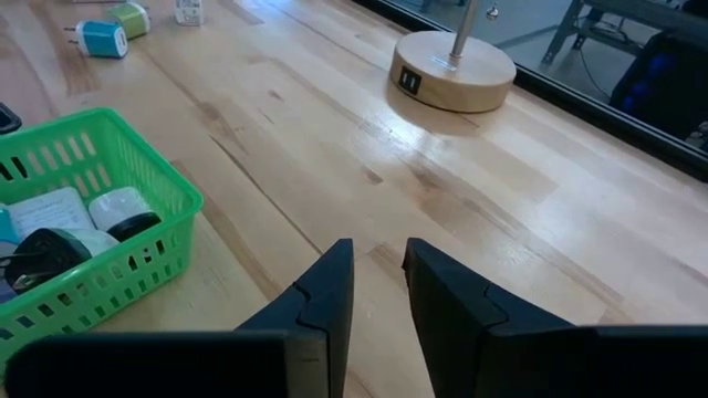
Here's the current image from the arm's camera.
(1) Distance from the end of the fingers to the green tray at pixel (166,199), please. Use m. No need to be exact. Tell me briefly.
Solution: roughly 0.15 metres
